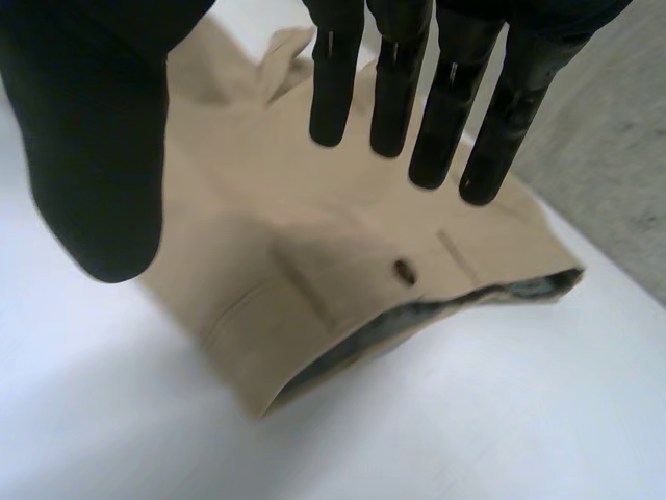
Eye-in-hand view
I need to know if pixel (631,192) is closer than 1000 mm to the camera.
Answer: Yes
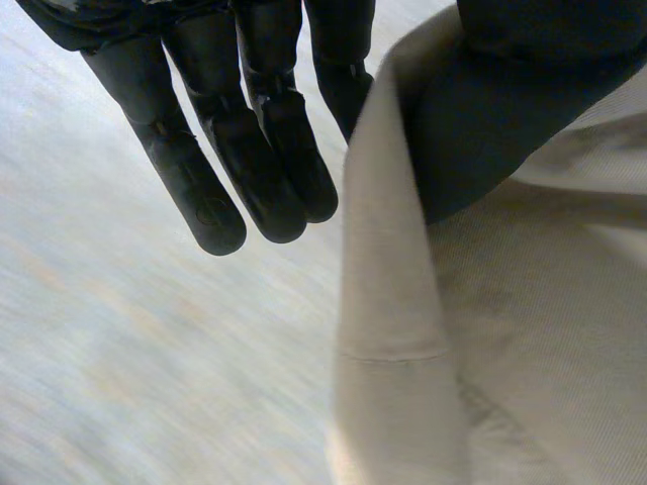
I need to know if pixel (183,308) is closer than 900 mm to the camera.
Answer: Yes
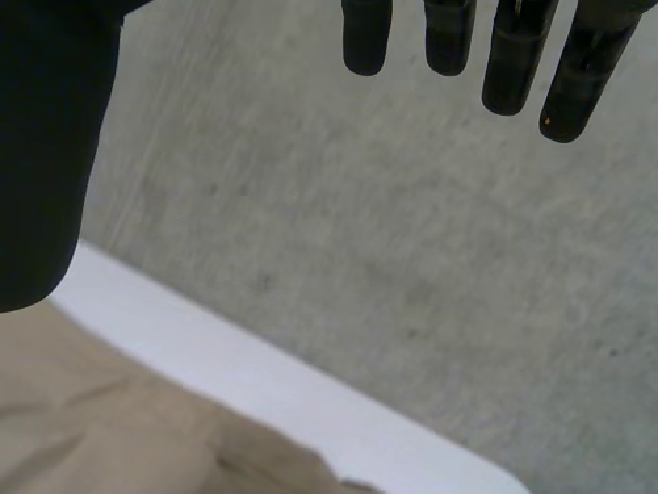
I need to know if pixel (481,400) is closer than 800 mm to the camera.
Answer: Yes
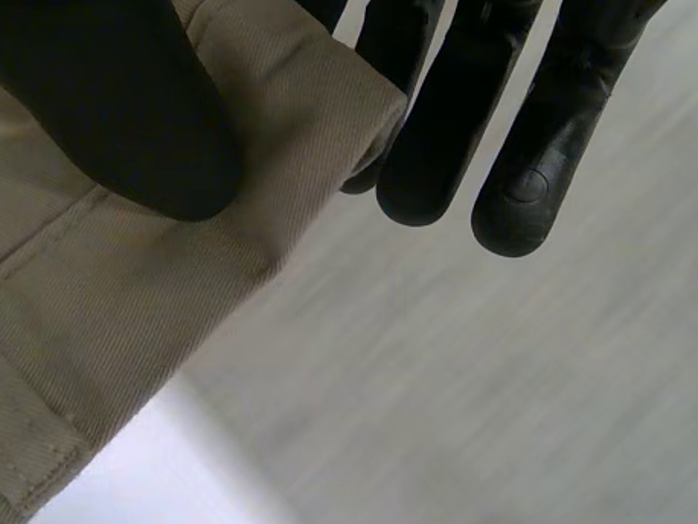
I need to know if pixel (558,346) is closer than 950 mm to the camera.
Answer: Yes
